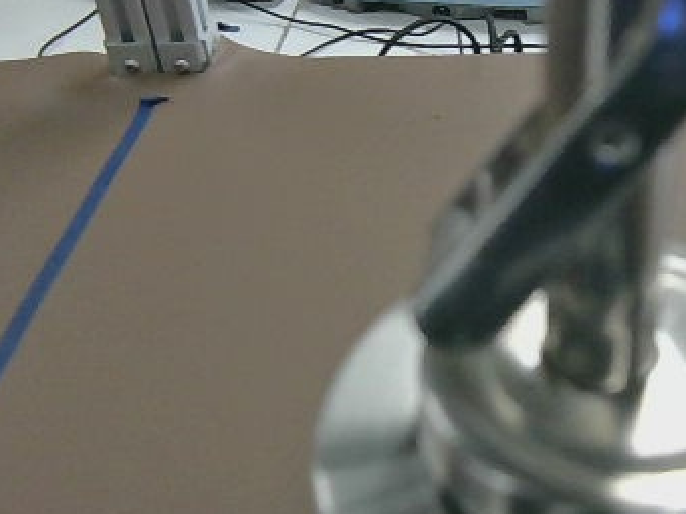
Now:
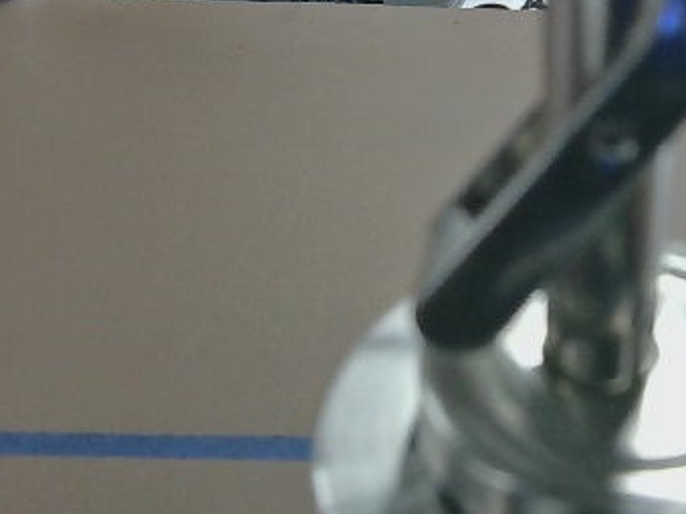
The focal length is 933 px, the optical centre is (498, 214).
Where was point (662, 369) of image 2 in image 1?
moved
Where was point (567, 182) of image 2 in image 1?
moved
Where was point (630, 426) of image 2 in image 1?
moved
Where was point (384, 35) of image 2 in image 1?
hidden
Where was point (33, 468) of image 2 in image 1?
out of view
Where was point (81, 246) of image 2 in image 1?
hidden
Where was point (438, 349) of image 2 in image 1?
on the gripper
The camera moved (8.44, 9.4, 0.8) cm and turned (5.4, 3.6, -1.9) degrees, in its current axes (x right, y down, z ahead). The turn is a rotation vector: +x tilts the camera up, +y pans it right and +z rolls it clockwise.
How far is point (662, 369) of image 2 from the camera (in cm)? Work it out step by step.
Same point in image 1: it moved, so can't triangulate
Depth by eye ≈ 14.8 cm
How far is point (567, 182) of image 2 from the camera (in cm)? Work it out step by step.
Same point in image 1: it moved, so can't triangulate
Depth by eye ≈ 12.6 cm
